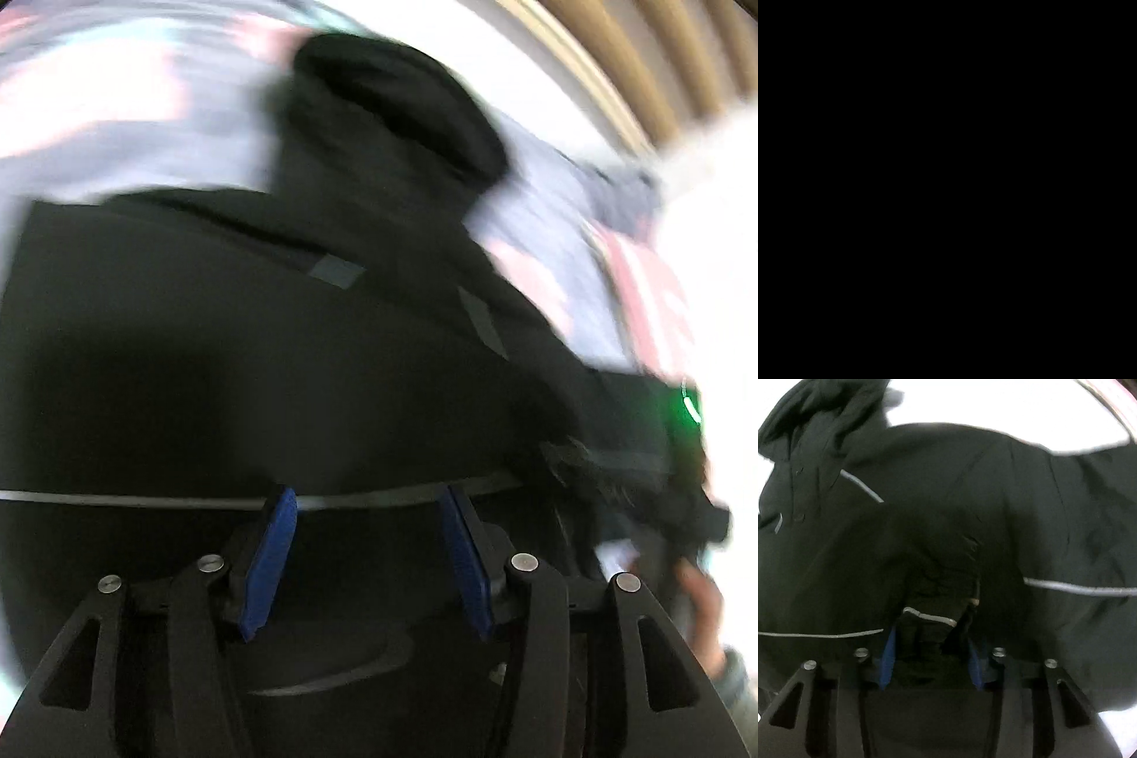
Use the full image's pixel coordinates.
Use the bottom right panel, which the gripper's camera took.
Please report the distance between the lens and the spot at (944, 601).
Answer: 123 millimeters
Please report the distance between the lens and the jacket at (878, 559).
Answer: 135 millimeters
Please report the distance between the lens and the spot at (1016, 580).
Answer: 124 millimeters
